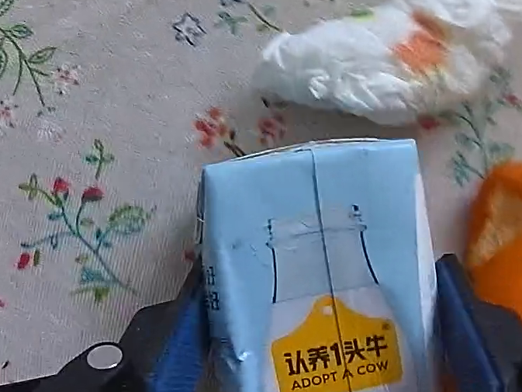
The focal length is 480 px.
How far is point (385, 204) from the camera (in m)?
0.099
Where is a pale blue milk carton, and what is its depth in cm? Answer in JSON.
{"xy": [330, 262], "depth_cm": 9.8}
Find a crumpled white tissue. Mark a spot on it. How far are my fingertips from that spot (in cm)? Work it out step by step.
Where the fingertips would meet: at (329, 274), depth ≈ 13.1 cm
Crumpled white tissue: at (393, 52), depth ≈ 12.4 cm
Forward = object depth - fingertip depth = 12.4 - 13.1 = -0.7 cm
Right of the fingertips ≈ 1.7 cm
Down from the fingertips ≈ -6.0 cm
Distance = √(forward² + right² + down²) = √((-0.7)² + 1.7² + (-6.0)²) = 6.3 cm
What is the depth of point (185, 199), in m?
0.128
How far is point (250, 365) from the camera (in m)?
0.092
